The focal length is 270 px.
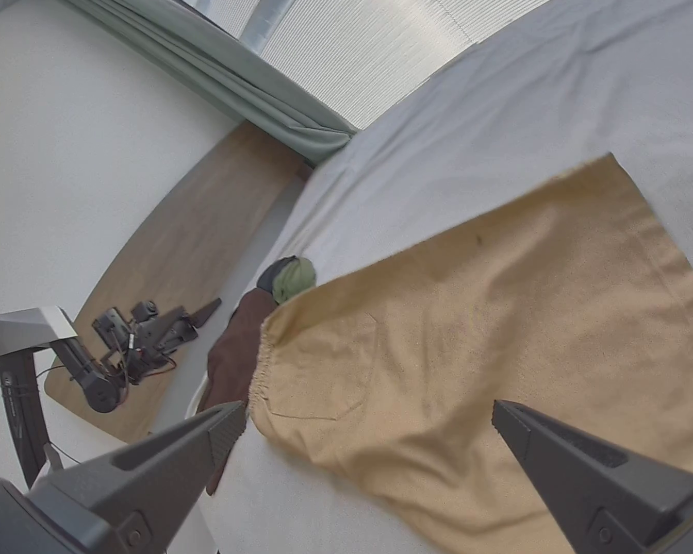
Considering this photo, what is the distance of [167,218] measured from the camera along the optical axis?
937 millimetres

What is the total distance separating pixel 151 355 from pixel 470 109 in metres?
0.67

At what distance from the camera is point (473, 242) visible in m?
0.22

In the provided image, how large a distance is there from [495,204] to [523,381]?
0.18 m

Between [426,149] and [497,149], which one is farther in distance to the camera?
[426,149]

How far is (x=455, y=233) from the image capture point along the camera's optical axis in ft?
0.76

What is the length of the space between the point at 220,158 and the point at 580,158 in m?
1.32

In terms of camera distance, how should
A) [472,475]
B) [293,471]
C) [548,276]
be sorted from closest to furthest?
1. [472,475]
2. [548,276]
3. [293,471]

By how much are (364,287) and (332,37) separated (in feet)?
3.90

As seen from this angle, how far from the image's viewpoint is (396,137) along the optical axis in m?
0.66

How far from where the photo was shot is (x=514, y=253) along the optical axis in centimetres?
18.6

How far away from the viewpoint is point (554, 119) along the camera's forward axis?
231mm

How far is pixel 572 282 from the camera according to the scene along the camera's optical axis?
14.4 cm

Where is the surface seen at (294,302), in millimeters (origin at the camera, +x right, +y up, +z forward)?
(-70, -34, 356)

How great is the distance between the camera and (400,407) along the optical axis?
0.614 ft

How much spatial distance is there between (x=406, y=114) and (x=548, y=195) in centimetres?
71.6

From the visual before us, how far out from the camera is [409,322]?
9.52 inches

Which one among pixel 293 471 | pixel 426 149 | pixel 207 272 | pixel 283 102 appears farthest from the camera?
pixel 283 102

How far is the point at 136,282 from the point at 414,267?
988 millimetres

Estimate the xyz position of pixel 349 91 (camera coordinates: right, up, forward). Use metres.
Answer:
(0.004, 0.857, 1.088)

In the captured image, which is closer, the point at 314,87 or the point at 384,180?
the point at 384,180

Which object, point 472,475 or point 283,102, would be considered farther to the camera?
point 283,102

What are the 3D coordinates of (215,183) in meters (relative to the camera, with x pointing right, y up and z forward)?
(-0.584, 0.406, 1.085)
